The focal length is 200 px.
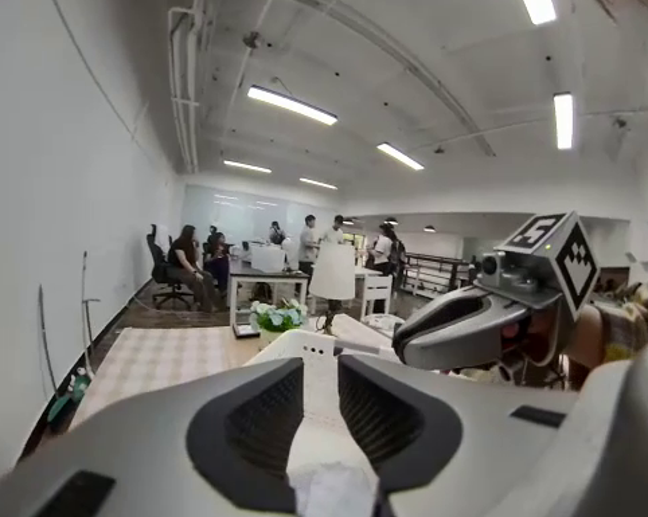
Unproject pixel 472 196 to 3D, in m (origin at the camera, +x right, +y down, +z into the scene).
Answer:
(3.279, -1.353, 3.806)

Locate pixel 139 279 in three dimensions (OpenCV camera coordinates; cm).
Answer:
(-283.0, 33.9, 243.0)

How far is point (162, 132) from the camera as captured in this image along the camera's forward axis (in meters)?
2.48

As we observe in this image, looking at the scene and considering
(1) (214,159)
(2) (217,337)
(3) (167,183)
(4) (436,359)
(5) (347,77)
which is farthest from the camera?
(1) (214,159)

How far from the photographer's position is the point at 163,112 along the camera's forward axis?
224.2cm

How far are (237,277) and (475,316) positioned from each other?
185.8 cm

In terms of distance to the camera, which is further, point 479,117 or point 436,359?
point 479,117

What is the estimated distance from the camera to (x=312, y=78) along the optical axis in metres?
2.47

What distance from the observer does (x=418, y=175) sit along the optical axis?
15.802 feet

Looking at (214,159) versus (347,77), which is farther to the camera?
(214,159)

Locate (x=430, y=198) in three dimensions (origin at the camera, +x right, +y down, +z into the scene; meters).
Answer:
(2.646, -1.491, 4.589)

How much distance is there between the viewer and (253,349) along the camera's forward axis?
0.61m

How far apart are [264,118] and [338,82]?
6.396 ft

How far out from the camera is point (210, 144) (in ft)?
15.59

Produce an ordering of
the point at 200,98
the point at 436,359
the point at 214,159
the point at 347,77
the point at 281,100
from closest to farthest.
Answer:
the point at 436,359 < the point at 281,100 < the point at 347,77 < the point at 200,98 < the point at 214,159

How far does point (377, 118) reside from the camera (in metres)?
3.40

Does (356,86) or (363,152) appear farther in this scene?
(363,152)

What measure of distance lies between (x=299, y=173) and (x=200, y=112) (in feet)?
10.78

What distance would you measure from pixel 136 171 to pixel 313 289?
293.2 centimetres

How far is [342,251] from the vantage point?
0.63 metres

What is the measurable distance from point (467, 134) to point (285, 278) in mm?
3379

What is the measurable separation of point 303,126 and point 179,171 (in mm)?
3511

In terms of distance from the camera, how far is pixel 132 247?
2.11 m
